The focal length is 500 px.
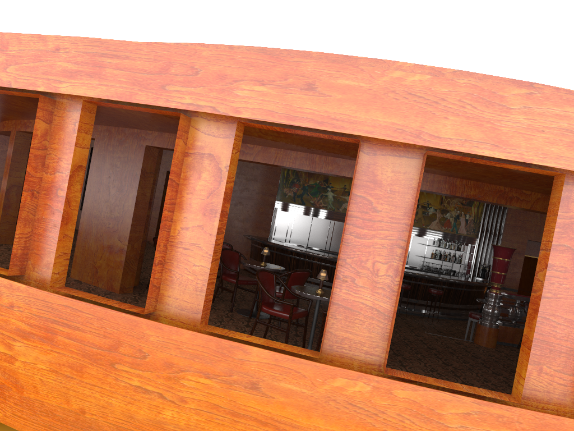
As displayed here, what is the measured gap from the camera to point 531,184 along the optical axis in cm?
506

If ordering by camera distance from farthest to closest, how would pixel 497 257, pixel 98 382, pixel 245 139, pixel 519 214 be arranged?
1. pixel 519 214
2. pixel 497 257
3. pixel 245 139
4. pixel 98 382

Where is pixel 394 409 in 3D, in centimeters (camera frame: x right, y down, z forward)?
(67, 116, 309)

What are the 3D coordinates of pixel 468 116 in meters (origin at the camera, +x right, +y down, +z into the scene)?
(1.11, -0.65, 3.05)

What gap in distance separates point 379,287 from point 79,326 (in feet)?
7.07

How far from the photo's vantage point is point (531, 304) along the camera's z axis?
3.17 m

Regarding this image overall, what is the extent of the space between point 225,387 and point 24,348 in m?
1.62

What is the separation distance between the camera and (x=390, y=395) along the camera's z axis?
3.10 metres

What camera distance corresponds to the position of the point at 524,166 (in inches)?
121

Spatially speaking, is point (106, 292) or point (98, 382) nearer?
point (98, 382)

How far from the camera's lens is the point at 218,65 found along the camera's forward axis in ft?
11.0

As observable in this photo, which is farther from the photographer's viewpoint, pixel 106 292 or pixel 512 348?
pixel 512 348

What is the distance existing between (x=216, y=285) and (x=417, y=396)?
241 inches

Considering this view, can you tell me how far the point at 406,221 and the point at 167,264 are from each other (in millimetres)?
1730

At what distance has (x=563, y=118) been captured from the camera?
9.78ft

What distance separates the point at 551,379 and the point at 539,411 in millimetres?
219

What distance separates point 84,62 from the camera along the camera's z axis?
3.65 m

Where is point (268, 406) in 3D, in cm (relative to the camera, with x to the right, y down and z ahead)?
(-12, 119, 322)

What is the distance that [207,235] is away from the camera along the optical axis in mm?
3570

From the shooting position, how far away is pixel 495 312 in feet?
25.9

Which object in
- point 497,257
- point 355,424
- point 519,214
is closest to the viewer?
point 355,424

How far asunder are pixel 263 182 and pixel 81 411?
11.8m
